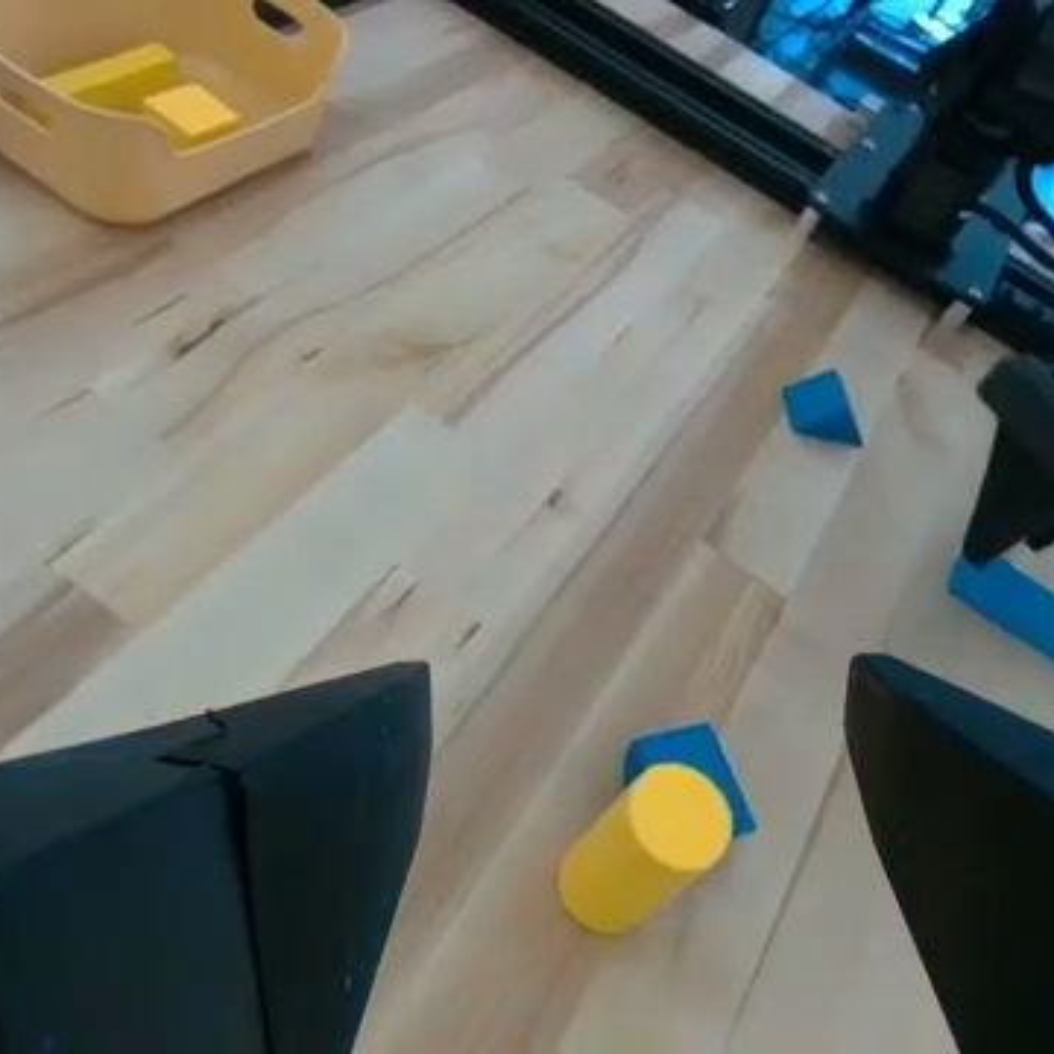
> Given the blue block seen at x=993, y=587, is the yellow block seen at x=194, y=115 left or right of it in the image?
A) right B) left
B
> Which direction, right or left, gets the yellow cylinder seen at x=654, y=844 over to the yellow block seen at x=194, y=115?
A) right B) left
B
> Compared with the yellow block seen at x=194, y=115, is the yellow cylinder seen at x=654, y=844 farther from the camera or closer to it?
A) closer B) farther
A
> Moving the blue block seen at x=993, y=587 so it sits at the yellow cylinder seen at x=654, y=844: farther from the camera, or closer to the camera?
A) closer B) farther
A
